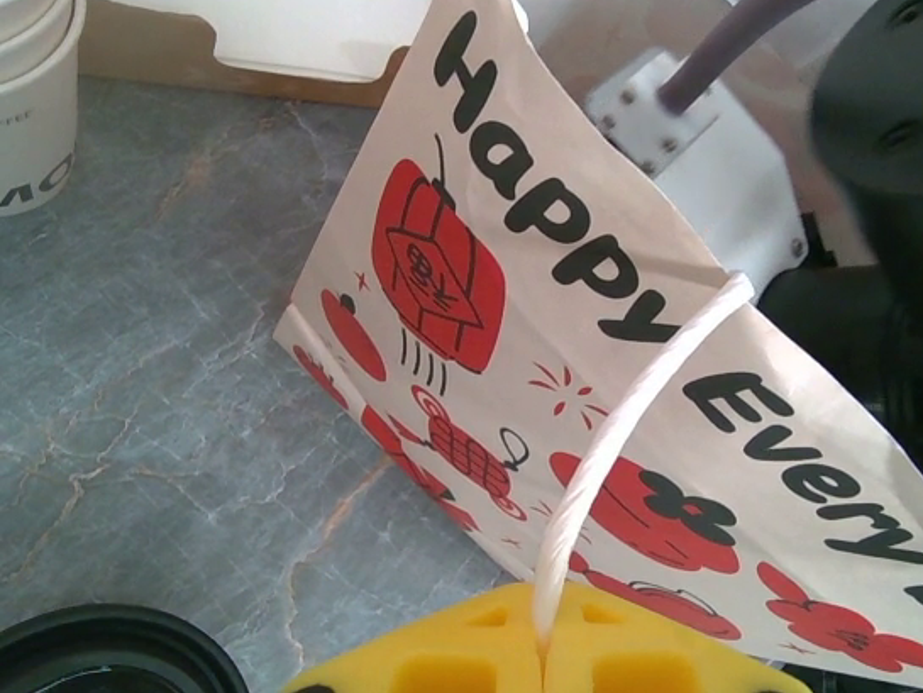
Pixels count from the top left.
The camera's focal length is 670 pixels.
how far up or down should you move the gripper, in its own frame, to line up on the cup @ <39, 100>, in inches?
2.3 in up

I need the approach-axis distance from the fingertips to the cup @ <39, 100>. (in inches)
6.2 in

